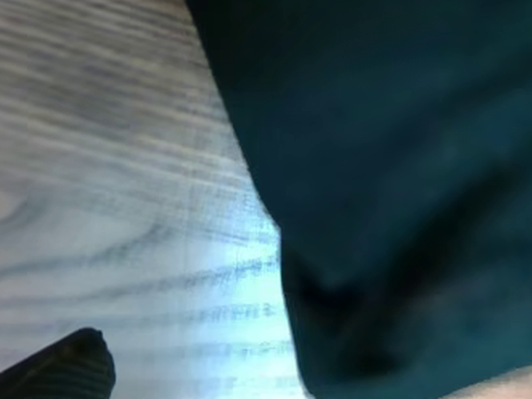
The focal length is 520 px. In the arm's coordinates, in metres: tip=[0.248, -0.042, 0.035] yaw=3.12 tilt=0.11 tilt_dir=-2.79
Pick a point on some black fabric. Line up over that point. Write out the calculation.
Black fabric: at (531, 61)
Spot straight below the gripper: (316, 231)
Error right in the image ~ 0.052 m
Error up in the image ~ 0.044 m
Image right, in the arm's axes = (cos(yaw), sin(yaw)) = (cos(3.12), sin(3.12)) = (-1.000, 0.022)
Image up, in the arm's axes = (-sin(yaw), cos(yaw)) = (-0.022, -1.000)
Move = error right * image right + error up * image up = 0.052 * (-1.000, 0.022) + 0.044 * (-0.022, -1.000) = (-0.053, -0.043) m
New position = tip + move = (0.248, -0.042) + (-0.053, -0.043) = (0.195, -0.085) m
Distance to move = sqrt((-0.053)**2 + (-0.043)**2) = 0.068 m
Lined up to begin with (within 0.02 m)? 0.068 >= 0.02, so no
